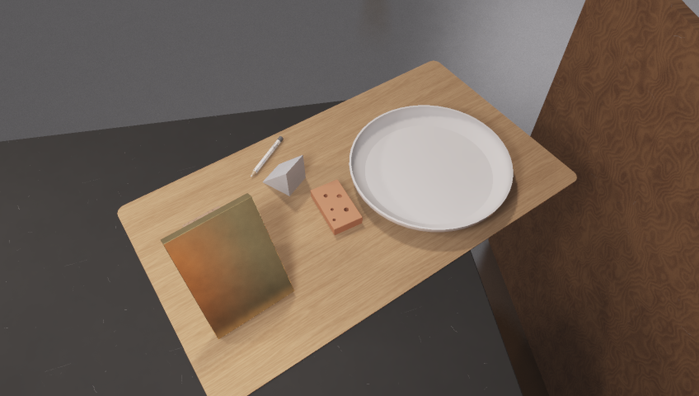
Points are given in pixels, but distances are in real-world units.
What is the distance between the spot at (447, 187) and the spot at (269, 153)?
0.321 m
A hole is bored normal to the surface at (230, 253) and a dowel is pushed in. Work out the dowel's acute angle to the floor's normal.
61°
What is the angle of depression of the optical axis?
53°
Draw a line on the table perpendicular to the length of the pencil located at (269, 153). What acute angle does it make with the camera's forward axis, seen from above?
64°
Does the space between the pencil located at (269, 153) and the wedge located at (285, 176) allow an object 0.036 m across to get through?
no
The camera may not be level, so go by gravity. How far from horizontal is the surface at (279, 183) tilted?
90°
